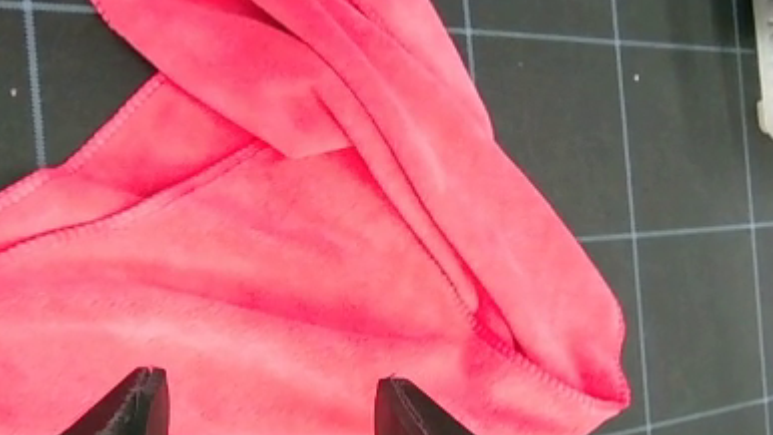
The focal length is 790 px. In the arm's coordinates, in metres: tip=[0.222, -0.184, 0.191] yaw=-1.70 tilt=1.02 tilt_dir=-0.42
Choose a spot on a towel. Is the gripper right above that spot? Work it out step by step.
Towel: at (301, 223)
Going straight down, the gripper lands at: (86, 375)
Gap right in the picture ~ 0.091 m
Gap up in the picture ~ 0.065 m
Picture right, in the arm's axes = (cos(yaw), sin(yaw)) = (cos(-1.70), sin(-1.70)) = (-0.129, -0.992)
Picture up, in the arm's axes = (-sin(yaw), cos(yaw)) = (0.992, -0.129)
Move = gap right * picture right + gap up * picture up = 0.091 * (-0.129, -0.992) + 0.065 * (0.992, -0.129) = (0.053, -0.099) m
Goal = tip + move = (0.222, -0.184) + (0.053, -0.099) = (0.275, -0.283) m
Distance to move = sqrt(0.053**2 + (-0.099)**2) = 0.112 m
Lined up (within 0.02 m)? 0.112 >= 0.02, so no
